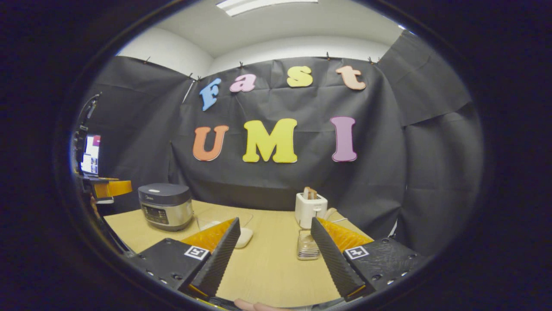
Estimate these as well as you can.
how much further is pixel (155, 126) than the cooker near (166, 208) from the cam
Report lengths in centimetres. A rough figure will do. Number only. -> 51
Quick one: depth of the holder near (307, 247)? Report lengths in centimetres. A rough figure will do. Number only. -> 35
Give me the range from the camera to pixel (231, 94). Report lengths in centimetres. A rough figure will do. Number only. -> 101
